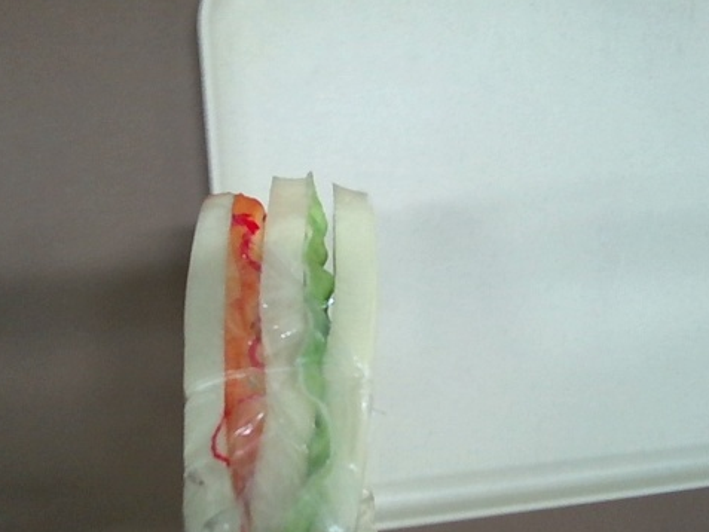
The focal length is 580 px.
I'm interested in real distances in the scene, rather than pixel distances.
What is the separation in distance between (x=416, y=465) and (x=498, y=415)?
0.049m

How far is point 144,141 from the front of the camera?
258 millimetres

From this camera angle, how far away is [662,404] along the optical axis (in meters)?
0.307

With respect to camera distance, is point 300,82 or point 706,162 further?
point 706,162

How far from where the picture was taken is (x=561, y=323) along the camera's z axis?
0.293 m

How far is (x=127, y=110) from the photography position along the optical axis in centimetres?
25.6

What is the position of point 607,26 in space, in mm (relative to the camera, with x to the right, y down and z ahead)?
(123, -116, 281)

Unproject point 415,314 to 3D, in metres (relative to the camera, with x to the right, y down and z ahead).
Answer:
(0.030, 0.024, 0.281)

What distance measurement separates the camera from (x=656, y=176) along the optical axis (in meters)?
0.293

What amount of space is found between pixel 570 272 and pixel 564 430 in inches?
3.32

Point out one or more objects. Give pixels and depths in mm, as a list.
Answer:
- sandwich [277, 404]: 126 mm

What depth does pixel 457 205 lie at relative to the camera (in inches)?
10.97

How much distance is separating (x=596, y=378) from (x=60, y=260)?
26.9cm

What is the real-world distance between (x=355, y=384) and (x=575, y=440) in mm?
216

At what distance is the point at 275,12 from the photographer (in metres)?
0.258

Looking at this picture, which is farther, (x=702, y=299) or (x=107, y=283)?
(x=702, y=299)

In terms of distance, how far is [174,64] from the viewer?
0.257 meters
